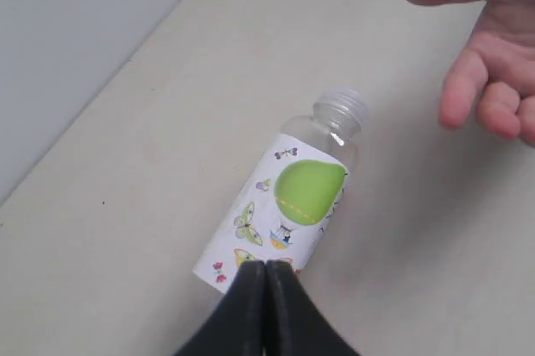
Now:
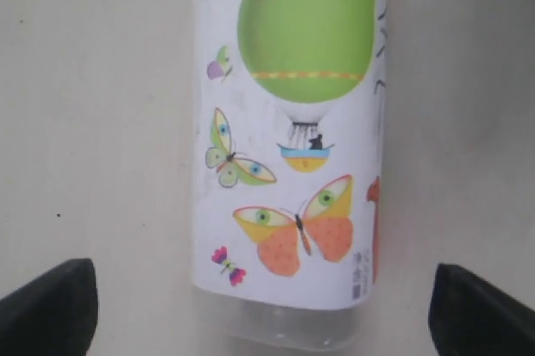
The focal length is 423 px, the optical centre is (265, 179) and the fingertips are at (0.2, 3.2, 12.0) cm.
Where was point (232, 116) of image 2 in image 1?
[257, 208]
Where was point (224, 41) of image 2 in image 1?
[270, 177]
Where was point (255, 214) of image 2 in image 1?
[245, 255]
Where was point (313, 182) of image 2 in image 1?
[276, 254]
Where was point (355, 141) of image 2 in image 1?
[301, 246]
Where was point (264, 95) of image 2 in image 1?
[275, 207]
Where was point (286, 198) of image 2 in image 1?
[262, 255]
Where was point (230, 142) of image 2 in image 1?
[250, 219]
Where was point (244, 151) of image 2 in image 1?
[254, 225]
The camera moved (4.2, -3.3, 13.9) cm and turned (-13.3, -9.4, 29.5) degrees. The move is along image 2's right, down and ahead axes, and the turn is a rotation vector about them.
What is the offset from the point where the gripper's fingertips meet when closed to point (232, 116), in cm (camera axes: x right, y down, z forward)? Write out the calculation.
Match in image 1: (257, 208)
Lens distortion: small
Corrected for the turn = (257, 208) rotated by (13.3, 9.4, -29.5) degrees = (315, 95)
Disparity in x = 315 - 232 = 83 px
Pixels from centre = 315 - 265 = 50 px
Depth = (focal length · move right - pixels from centre · move ahead) / disparity = (423 · 4.2 - 50 · 13.9) / 83 = (1776.6 - 695) / 83 = 1081.6 / 83 = 13.0 cm
Right of the camera = (x - centre x) · depth / focal length = (232 - 265) · 13.0 / 423 = -1.0 cm
Down from the camera = (y - centre y) · depth / focal length = (116 - 179) · 13.0 / 423 = -1.9 cm
Offset = (right, down, depth) - fingertips = (-1.0, -1.9, 13.0) - (0.2, 3.2, 12.0) = (-1.2, -5.1, 1.0) cm
Is that point where the fingertips would close? no
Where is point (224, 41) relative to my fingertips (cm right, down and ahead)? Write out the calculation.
Match in image 1: (270, 177)
Lens distortion: small
Corrected for the turn = (270, 177) rotated by (13.3, 9.4, -29.5) degrees = (311, 60)
Disparity in x = 311 - 224 = 87 px
Pixels from centre = 311 - 265 = 46 px
Depth = (focal length · move right - pixels from centre · move ahead) / disparity = (423 · 4.2 - 46 · 13.9) / 87 = (1776.6 - 639.4) / 87 = 1137.2 / 87 = 13.1 cm
Right of the camera = (x - centre x) · depth / focal length = (224 - 265) · 13.1 / 423 = -1.3 cm
Down from the camera = (y - centre y) · depth / focal length = (41 - 179) · 13.1 / 423 = -4.3 cm
Offset = (right, down, depth) - fingertips = (-1.3, -4.3, 13.1) - (0.2, 3.2, 12.0) = (-1.5, -7.5, 1.1) cm
Is that point where the fingertips would close? no
